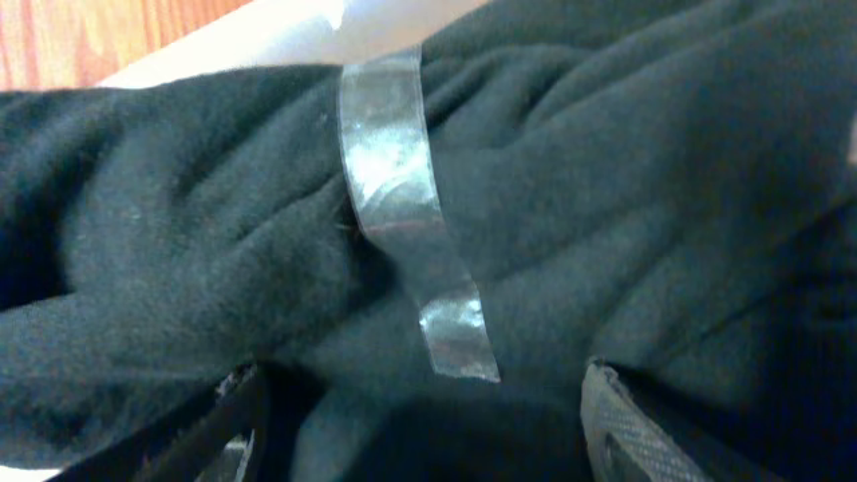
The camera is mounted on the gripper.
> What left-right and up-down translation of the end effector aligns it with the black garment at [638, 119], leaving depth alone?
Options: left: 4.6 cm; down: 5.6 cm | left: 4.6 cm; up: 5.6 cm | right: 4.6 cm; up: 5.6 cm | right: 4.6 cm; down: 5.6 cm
right: 4.6 cm; up: 5.6 cm
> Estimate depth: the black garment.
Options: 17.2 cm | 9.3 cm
9.3 cm
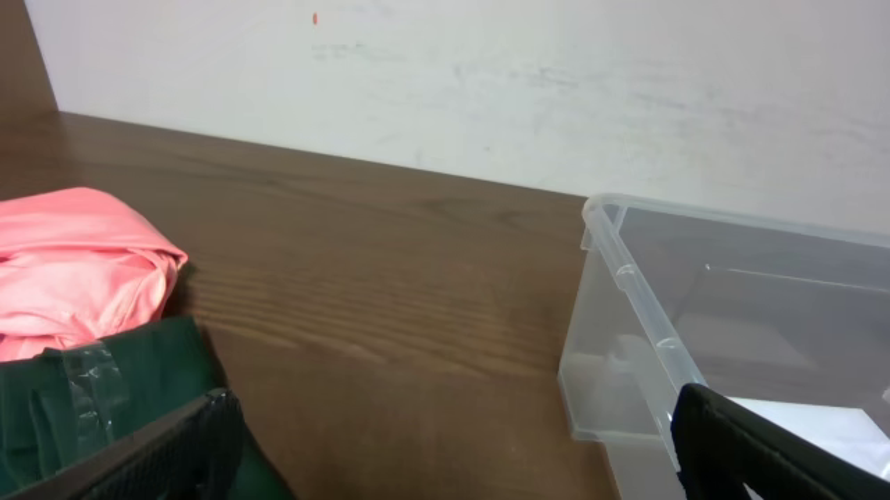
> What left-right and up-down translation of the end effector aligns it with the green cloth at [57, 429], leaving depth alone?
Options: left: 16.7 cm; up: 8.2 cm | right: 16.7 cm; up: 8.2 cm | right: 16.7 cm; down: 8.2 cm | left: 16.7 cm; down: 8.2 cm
left: 16.7 cm; down: 8.2 cm
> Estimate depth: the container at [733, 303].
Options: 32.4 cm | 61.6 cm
32.4 cm
